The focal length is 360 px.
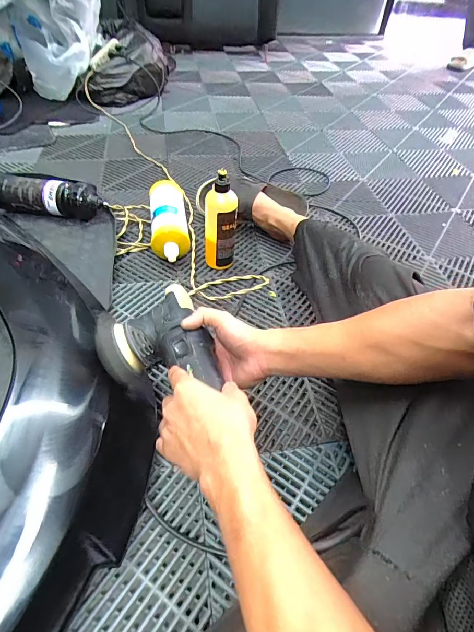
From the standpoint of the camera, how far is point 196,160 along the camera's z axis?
43.79 inches

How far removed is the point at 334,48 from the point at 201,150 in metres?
1.51

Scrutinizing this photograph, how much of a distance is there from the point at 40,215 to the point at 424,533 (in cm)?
94.8

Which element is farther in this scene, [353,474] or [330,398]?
[330,398]

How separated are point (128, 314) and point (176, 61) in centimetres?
173.0

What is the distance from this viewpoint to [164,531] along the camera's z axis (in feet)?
1.52

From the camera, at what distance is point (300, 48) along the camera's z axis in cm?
197.2

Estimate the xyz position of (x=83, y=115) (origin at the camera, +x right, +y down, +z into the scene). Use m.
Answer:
(-0.559, -0.729, 1.307)

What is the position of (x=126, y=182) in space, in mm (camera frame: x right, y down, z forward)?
(-318, -386, 1036)

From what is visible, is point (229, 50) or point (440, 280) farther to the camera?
point (229, 50)

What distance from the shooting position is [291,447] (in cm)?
54.4

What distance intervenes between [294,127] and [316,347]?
1118 millimetres

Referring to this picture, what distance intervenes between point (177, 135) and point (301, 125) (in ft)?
1.48

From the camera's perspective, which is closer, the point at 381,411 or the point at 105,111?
the point at 381,411

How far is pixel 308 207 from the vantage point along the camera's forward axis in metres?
0.96

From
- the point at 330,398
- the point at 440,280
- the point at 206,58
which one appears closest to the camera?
the point at 330,398

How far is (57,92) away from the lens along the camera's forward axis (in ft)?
4.46

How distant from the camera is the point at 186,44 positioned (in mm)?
1906

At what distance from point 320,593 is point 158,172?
1.08 m

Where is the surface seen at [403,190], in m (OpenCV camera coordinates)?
(0.490, -0.370, 1.060)

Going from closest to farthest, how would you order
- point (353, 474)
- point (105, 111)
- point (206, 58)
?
point (353, 474), point (105, 111), point (206, 58)

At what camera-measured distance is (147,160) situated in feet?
3.63

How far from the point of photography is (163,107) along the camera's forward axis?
4.585 ft
